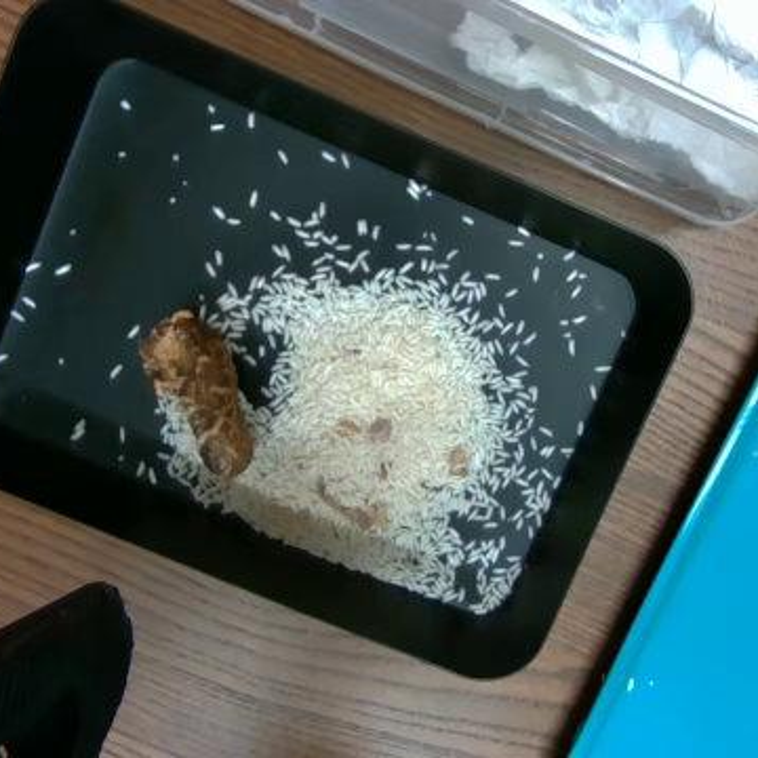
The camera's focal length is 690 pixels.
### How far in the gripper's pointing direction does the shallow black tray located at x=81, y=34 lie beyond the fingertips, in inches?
8.7 in

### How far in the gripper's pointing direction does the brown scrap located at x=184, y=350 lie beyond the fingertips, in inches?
7.0 in

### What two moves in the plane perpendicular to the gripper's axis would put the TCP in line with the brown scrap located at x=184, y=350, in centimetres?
left by 10.8 cm, then down by 3.6 cm

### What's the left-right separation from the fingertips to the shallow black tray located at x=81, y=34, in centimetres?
left by 14.5 cm

